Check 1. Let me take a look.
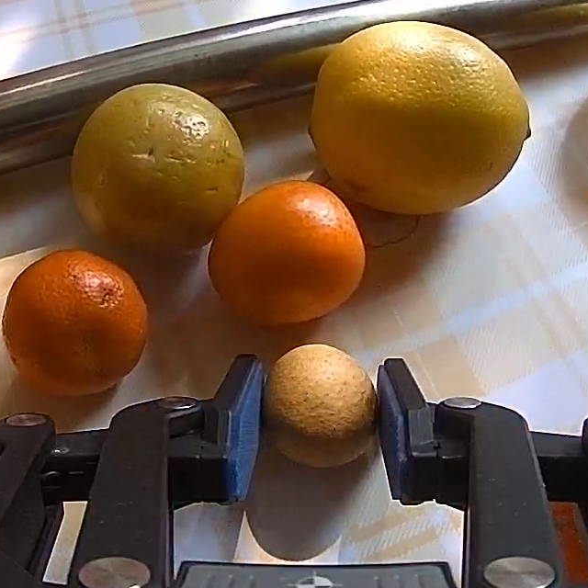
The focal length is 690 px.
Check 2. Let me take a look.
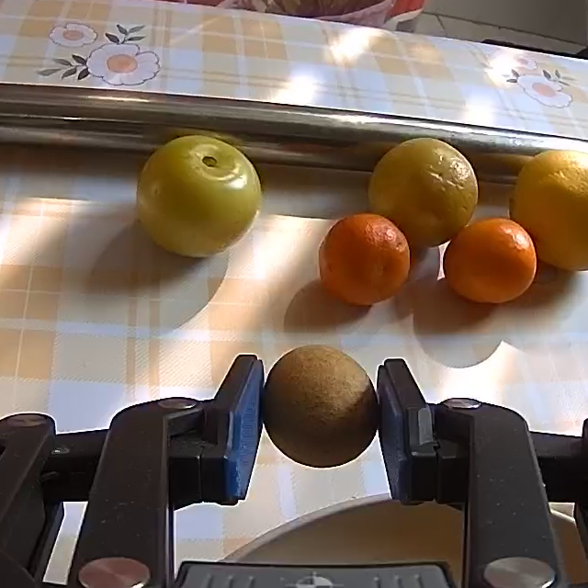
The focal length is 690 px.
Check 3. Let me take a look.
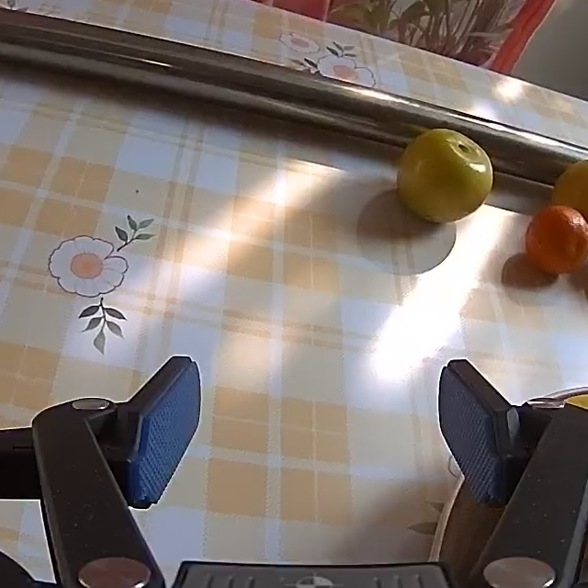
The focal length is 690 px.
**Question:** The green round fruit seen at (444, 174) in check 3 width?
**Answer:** 5 cm.

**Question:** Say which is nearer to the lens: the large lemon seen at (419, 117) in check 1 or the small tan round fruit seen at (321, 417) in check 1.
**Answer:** The small tan round fruit.

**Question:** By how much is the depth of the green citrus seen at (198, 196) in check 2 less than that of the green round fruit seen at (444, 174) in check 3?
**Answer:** 8 cm.

